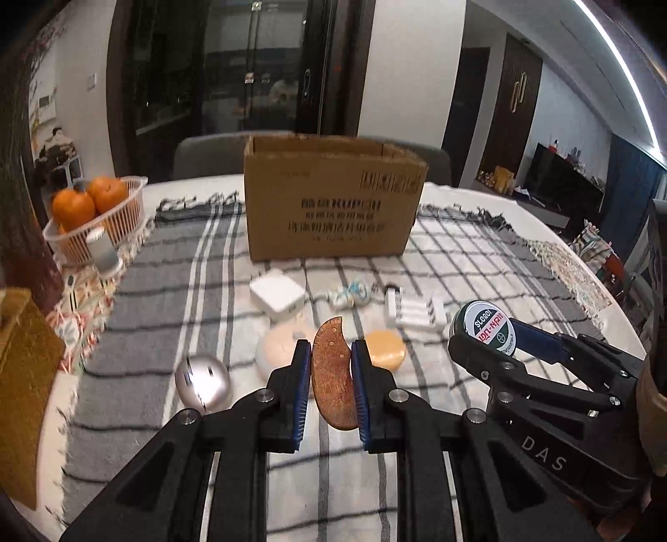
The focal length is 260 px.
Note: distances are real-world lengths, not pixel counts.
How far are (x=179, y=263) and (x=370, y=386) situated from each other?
34.8 centimetres

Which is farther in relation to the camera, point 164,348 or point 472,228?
point 472,228

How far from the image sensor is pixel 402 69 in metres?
1.058

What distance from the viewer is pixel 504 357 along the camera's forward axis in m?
0.103

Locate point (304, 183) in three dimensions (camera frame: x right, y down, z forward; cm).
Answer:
(-3.0, -11.6, 28.0)

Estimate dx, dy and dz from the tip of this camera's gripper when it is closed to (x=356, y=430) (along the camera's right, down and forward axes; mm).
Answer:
(23, 93, 64)

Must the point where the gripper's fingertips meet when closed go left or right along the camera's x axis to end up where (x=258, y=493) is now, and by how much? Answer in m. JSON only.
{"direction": "left", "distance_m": 0.017}

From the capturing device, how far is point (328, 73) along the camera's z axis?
3.763 ft

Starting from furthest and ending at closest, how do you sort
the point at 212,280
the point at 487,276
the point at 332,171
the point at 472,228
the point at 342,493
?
the point at 472,228 > the point at 487,276 > the point at 212,280 > the point at 332,171 > the point at 342,493

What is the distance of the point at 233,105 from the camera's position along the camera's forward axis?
1.171 m

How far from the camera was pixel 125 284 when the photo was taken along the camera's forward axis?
0.282 meters

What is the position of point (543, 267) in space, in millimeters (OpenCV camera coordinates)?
(502, -39, 449)

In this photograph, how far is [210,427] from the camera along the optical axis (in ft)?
0.213

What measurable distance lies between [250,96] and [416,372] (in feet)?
5.234

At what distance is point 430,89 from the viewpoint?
114.6 cm

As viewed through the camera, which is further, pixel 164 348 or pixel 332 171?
pixel 332 171

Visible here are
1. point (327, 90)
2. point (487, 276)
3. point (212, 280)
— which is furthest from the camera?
point (327, 90)

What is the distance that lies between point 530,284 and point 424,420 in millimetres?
491

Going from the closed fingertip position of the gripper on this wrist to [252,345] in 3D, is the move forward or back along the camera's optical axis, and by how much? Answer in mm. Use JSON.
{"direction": "forward", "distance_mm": 120}

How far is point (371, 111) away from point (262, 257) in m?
1.358

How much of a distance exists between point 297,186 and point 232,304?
0.157 metres

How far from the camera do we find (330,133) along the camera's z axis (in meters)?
1.437

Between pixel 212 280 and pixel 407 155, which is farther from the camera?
pixel 407 155

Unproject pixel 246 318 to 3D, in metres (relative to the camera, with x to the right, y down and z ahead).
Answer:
(-0.094, 0.039, 0.275)

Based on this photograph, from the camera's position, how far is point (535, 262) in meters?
0.457

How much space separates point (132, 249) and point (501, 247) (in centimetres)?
74.1

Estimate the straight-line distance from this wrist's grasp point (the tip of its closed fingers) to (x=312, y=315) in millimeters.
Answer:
160
